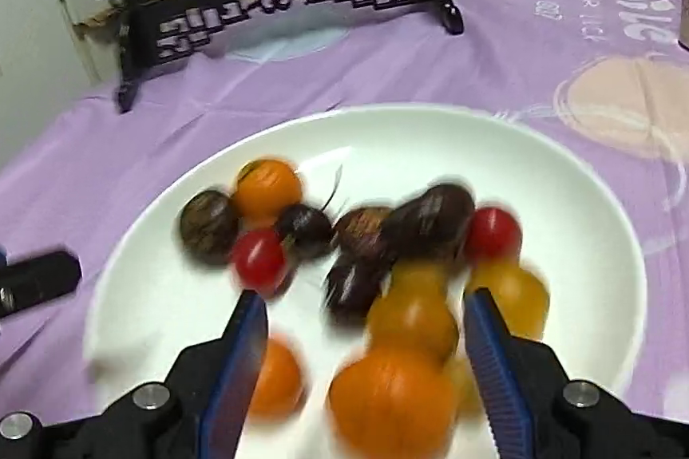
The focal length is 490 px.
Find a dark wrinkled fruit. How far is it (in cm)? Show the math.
Position in the image: (209, 219)
Edges: (194, 258), (223, 193)
Size in pixels = √((223 - 194)² + (258 - 193)²) = 71 px
Actual size ≈ 3.8 cm
Depth = focal length × actual size / size in pixels = 490 × 3.8 / 71 = 26.2 cm
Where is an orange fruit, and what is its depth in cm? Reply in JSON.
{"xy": [391, 403], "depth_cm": 14.1}
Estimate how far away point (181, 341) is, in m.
0.219
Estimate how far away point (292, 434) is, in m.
0.175
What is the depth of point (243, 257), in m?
0.227
